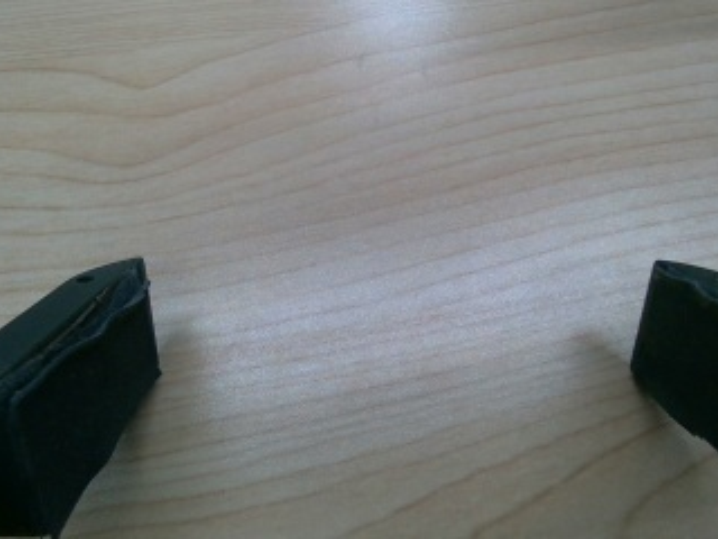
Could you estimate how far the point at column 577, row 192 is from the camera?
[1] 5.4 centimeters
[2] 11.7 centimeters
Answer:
[2]
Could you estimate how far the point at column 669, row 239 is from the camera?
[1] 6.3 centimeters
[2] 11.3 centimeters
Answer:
[2]
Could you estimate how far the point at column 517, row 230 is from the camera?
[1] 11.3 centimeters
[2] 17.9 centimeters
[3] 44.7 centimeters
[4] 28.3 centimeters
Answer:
[1]
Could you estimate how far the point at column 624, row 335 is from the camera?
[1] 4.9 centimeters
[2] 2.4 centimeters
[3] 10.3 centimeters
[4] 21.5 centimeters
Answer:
[3]
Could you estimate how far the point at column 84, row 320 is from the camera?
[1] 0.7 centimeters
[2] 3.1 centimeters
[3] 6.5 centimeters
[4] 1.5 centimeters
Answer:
[3]
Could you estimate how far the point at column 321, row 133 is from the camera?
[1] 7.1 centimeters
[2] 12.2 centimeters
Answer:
[2]
